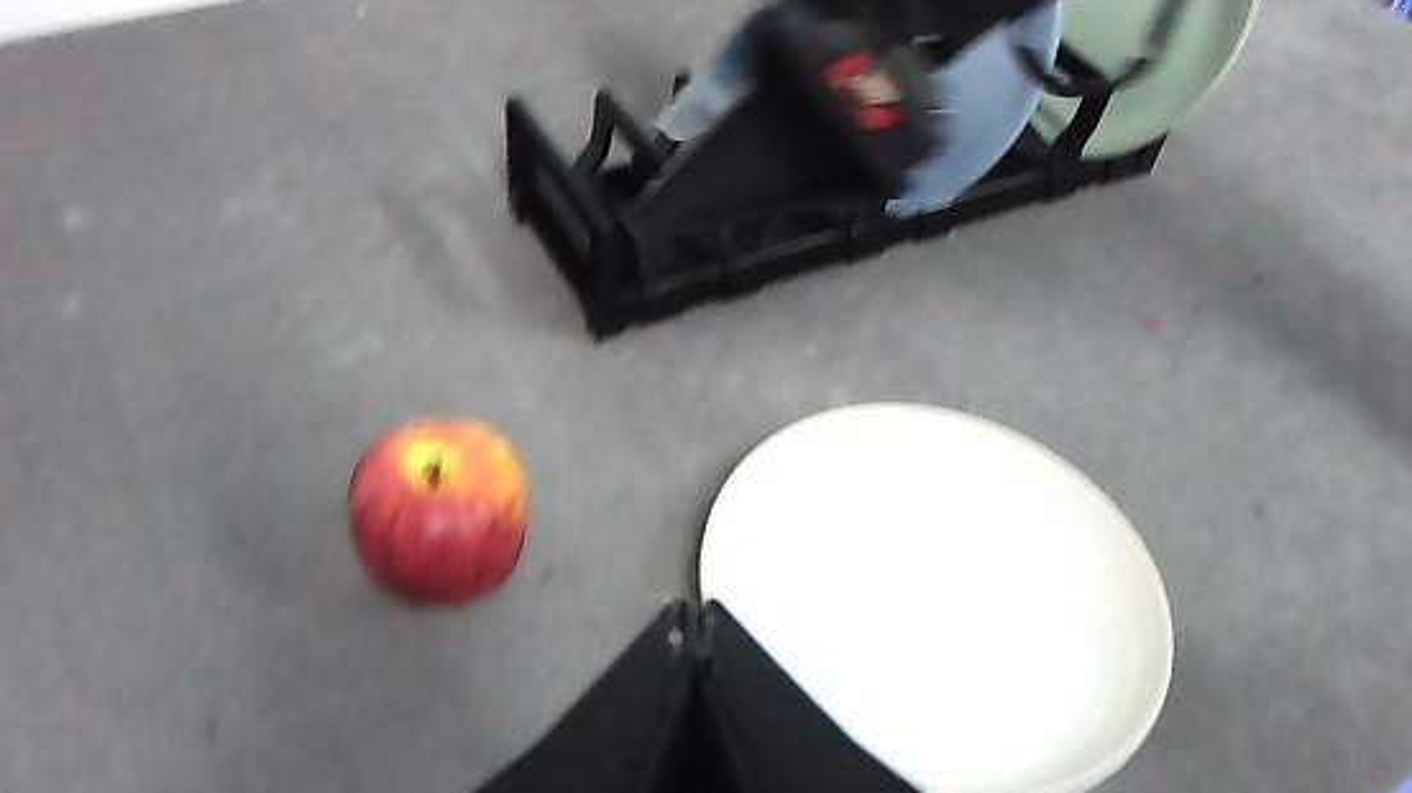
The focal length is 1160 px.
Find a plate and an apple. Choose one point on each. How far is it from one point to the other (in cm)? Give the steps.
Plate: pixel (934, 574), depth ≈ 51.8 cm
Apple: pixel (438, 489), depth ≈ 45.6 cm
Gap in the image plane ≈ 21.2 cm
Depth gap = 51.8 − 45.6 = 6.2 cm
Total distance = √(gap in the image plane² + depth gap²) = √(21.2² + 6.2²) = 22.1 cm
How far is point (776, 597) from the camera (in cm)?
50.1
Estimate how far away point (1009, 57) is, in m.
0.61
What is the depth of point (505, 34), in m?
0.79
